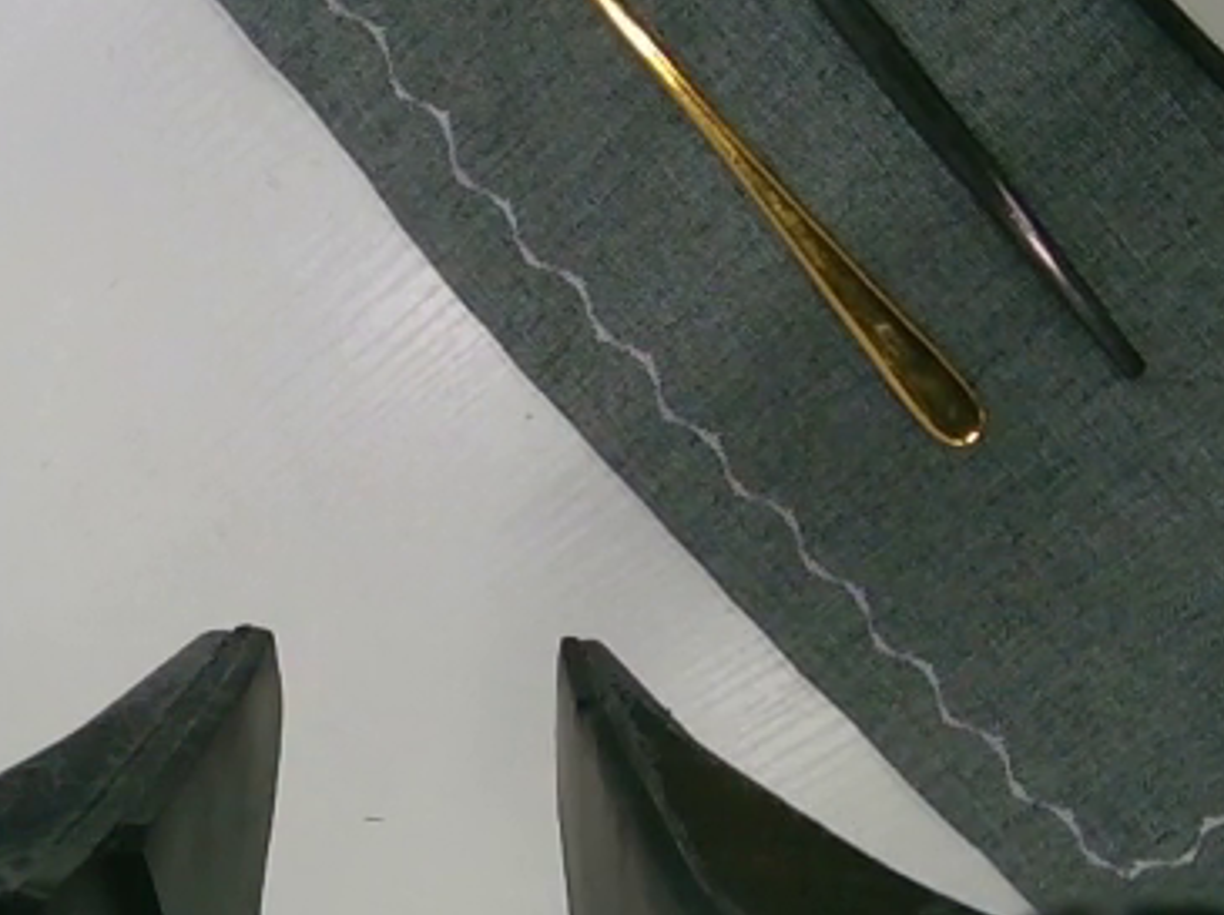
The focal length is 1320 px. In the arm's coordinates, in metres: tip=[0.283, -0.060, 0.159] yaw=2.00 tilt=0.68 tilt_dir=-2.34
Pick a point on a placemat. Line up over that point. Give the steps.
Placemat: pixel (1168, 635)
Going straight down, the gripper lands at: (629, 419)
Error right in the picture: about 0.112 m
Error up in the picture: about -0.039 m
Picture right, in the arm's axes = (cos(yaw), sin(yaw)) = (cos(2.00), sin(2.00)) = (-0.416, 0.909)
Picture up, in the arm's axes = (-sin(yaw), cos(yaw)) = (-0.909, -0.416)
Move = error right * picture right + error up * picture up = 0.112 * (-0.416, 0.909) + (-0.039) * (-0.909, -0.416) = (-0.011, 0.118) m
Target = tip + move = (0.283, -0.060) + (-0.011, 0.118) = (0.272, 0.058) m
Length of the move = sqrt((-0.011)^2 + 0.118^2) = 0.119 m
Lined up before moving (within 0.02 m)? 0.119 >= 0.02, so no
